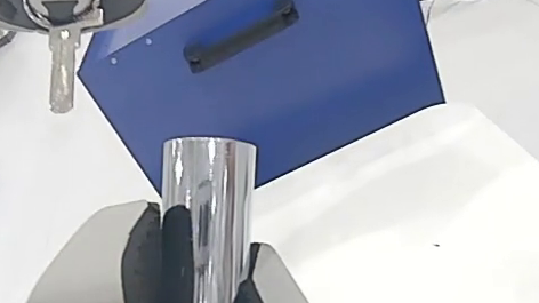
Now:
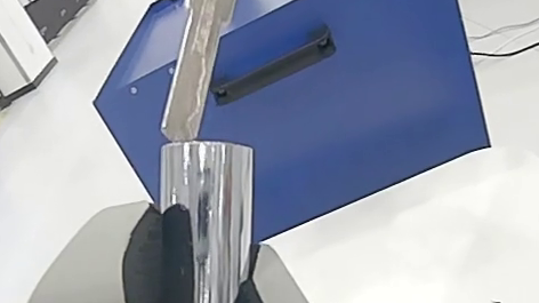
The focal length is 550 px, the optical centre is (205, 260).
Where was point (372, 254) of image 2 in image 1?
[335, 206]
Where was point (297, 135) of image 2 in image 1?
[267, 97]
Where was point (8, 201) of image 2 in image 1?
out of view
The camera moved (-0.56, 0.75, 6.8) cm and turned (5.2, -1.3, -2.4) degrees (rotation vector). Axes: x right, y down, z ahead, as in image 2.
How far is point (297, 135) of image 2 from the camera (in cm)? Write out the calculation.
Match in image 1: (267, 97)
Lens distortion: small
With the camera's turn undone = (267, 97) rotated by (-5.2, 1.3, 2.4) degrees = (284, 153)
Disparity in y = 153 − 135 = 18 px
Pixels from centre = 153 − 260 = -107 px
Depth = (focal length × move down − pixels from centre × move ahead) ÷ disparity = (550 × 0.75 − (-107) × 6.8) ÷ 18 = (412.5 − (-727.6)) ÷ 18 = 1140.1 ÷ 18 = 63.3 cm
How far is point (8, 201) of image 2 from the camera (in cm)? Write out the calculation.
Match in image 1: out of view, so can't triangulate
Depth ≈ 348.2 cm
